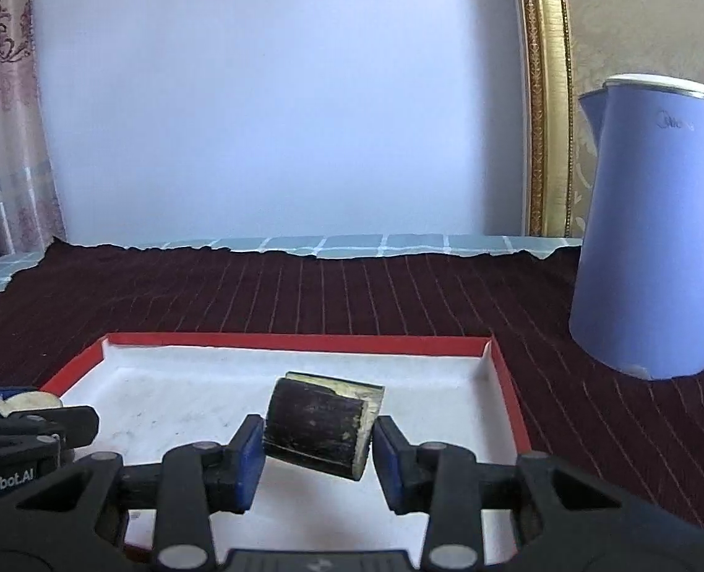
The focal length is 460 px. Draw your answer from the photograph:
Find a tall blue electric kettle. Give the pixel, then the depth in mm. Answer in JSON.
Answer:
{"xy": [661, 228], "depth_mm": 281}

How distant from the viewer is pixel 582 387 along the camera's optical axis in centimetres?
30.3

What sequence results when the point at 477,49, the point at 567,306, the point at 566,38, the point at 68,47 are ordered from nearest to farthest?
the point at 567,306 < the point at 566,38 < the point at 477,49 < the point at 68,47

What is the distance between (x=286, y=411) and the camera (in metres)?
0.133

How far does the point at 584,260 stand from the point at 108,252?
0.694 metres

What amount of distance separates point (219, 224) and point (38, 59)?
76.3 centimetres

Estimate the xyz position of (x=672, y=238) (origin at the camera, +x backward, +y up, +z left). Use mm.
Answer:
(-277, 38, -235)

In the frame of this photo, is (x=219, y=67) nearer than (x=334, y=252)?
No

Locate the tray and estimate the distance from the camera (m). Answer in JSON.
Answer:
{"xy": [296, 343], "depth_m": 0.332}

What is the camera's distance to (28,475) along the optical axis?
102 millimetres

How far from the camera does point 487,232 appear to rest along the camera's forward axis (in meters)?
0.863

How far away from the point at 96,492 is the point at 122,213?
3.819 ft

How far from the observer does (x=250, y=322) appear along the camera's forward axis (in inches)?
17.06

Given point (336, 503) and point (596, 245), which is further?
point (596, 245)

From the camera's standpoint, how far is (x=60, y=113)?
1004 millimetres

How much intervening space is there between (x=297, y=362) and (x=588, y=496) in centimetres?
27.6

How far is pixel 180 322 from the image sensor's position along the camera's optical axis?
0.442 meters

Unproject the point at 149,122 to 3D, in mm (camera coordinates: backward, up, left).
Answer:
(-955, 388, 465)

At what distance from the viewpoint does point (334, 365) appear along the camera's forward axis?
0.330 meters
